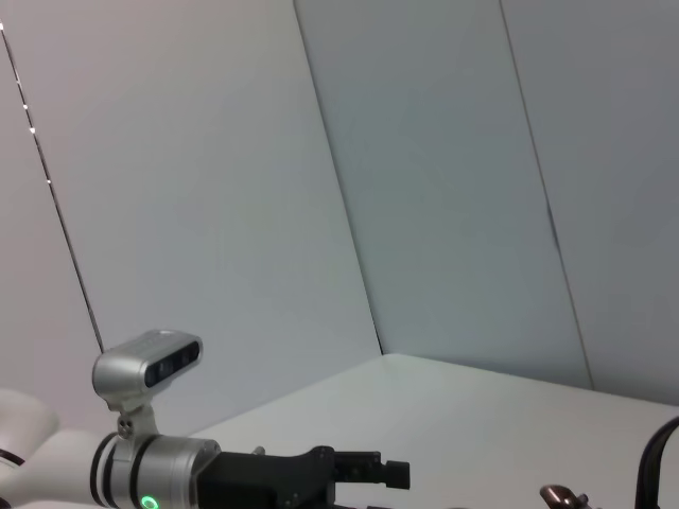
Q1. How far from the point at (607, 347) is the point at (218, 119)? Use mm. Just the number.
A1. 589

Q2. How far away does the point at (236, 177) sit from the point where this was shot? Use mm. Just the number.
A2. 926

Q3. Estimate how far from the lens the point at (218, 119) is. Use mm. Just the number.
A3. 914

